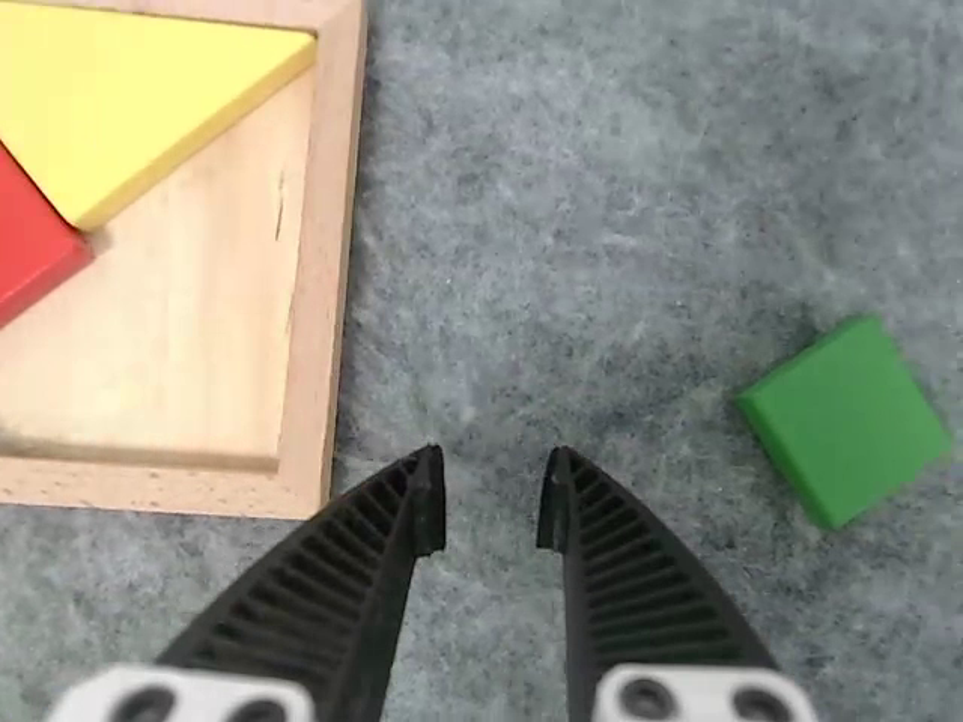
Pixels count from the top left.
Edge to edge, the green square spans 3.8 cm.
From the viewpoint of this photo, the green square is 15.8 cm away.
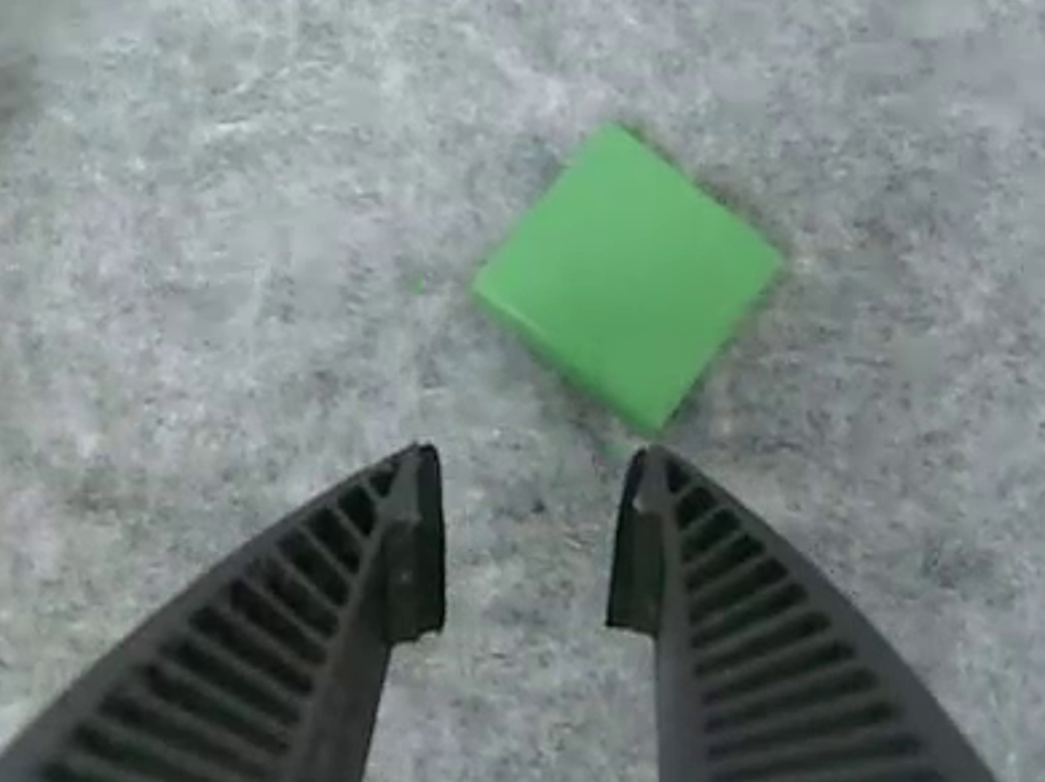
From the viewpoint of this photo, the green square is 18.7 cm away.
